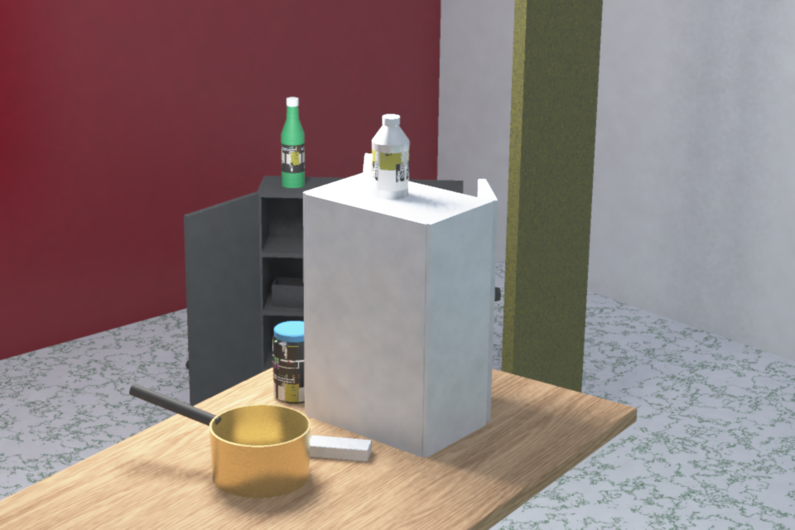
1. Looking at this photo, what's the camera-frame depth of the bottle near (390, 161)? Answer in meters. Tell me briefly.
About 2.77 m.
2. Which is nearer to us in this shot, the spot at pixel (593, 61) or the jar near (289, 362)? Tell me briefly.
The jar near (289, 362), it seems.
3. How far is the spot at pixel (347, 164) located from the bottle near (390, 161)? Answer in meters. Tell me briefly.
Best guess: 3.24 m.
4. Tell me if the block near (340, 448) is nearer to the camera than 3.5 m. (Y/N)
Y.
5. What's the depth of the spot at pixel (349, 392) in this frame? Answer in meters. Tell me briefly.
Roughly 2.87 m from the viewpoint.
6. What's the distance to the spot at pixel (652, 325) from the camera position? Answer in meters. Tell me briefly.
About 5.54 m.
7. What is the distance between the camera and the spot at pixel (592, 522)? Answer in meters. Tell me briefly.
Maybe 4.18 m.
